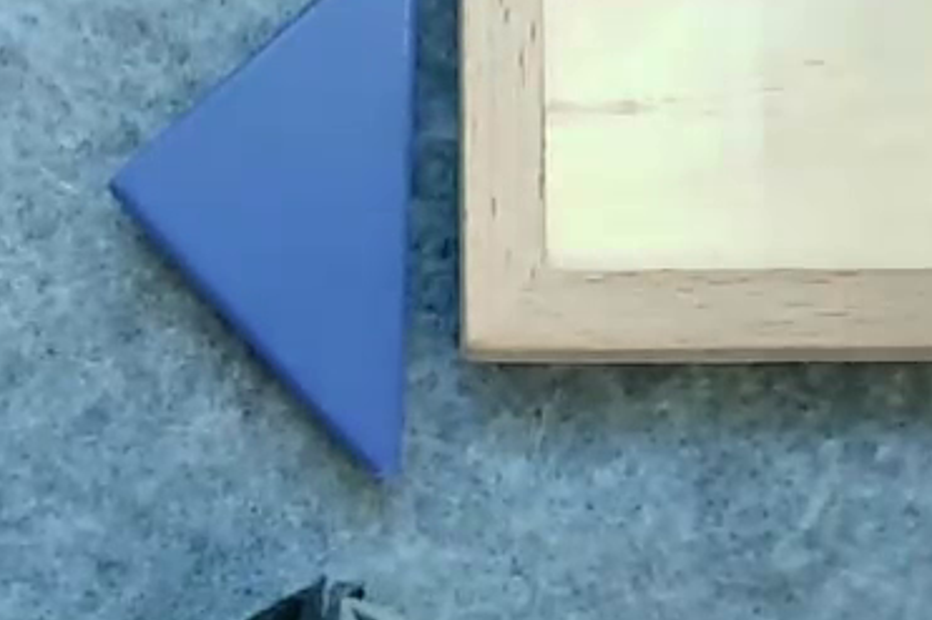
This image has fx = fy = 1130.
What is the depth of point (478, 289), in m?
0.13
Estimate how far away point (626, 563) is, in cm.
13.4
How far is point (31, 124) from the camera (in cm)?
13.7
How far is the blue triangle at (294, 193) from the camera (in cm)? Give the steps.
Actual size ≈ 3.3 cm
Edge pixels: (111, 187), (407, 197)
Apparent size = √((407 − 111)² + (197 − 187)²) = 296 px
Distance from the camera = focal length × actual size ÷ apparent size = 1130 × 3.3 ÷ 296 = 12.6 cm
